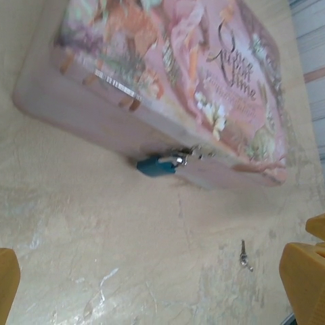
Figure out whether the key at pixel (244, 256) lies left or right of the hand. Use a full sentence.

Measured against the claw, the key at pixel (244, 256) lies right.

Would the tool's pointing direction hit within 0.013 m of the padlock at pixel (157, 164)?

No

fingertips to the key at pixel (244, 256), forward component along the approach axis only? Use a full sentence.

The forward offset of the key at pixel (244, 256) from the gripper's fingertips along the gripper's axis is 185 mm.

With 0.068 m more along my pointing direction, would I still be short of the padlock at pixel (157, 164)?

Yes

